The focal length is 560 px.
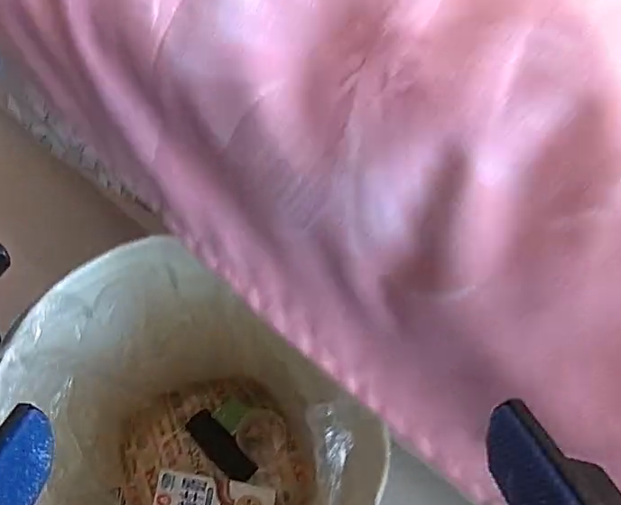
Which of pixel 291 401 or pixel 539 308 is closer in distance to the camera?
pixel 539 308

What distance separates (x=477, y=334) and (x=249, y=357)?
1.194 feet

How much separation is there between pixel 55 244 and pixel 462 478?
25.89 inches

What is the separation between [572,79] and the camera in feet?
0.40

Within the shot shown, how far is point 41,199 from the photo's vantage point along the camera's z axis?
73.2cm

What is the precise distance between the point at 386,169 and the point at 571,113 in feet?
0.18

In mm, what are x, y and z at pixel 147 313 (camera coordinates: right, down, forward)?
(-127, 48, 418)

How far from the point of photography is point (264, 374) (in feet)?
1.72

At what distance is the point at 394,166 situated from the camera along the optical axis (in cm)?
15.1

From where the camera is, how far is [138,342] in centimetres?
44.2

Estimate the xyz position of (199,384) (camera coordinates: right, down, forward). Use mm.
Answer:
(-116, 139, 566)

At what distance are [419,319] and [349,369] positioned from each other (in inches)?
2.02

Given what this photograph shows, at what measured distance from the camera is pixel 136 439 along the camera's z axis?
1.758ft

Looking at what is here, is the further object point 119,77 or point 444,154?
point 119,77

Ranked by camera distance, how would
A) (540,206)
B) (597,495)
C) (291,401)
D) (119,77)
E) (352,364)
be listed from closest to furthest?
(597,495) < (540,206) < (119,77) < (352,364) < (291,401)

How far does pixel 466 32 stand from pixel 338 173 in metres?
0.06

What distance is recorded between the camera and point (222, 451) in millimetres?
536

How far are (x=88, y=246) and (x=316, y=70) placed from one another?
0.63 meters

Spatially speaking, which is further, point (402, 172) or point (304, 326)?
point (304, 326)

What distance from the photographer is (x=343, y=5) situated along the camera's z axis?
0.15m

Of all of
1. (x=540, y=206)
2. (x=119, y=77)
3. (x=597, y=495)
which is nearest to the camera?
(x=597, y=495)

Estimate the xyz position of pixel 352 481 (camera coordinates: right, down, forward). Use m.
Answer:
(0.025, 0.130, 0.297)

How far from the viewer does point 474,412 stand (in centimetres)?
18.1
